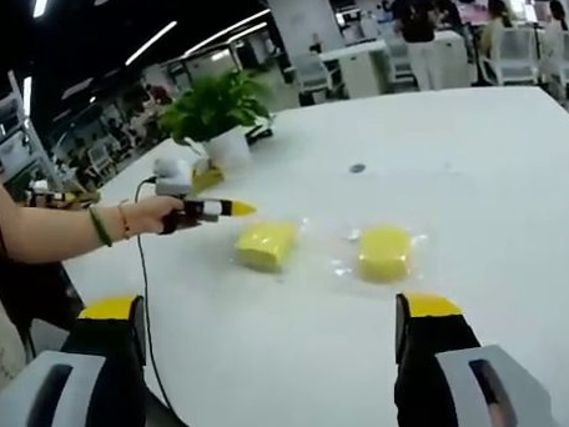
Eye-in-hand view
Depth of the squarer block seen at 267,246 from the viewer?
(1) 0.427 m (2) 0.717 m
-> (1)
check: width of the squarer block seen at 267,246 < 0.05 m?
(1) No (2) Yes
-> (1)
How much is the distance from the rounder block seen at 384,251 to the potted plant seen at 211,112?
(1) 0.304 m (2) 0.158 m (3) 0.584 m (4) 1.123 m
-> (3)
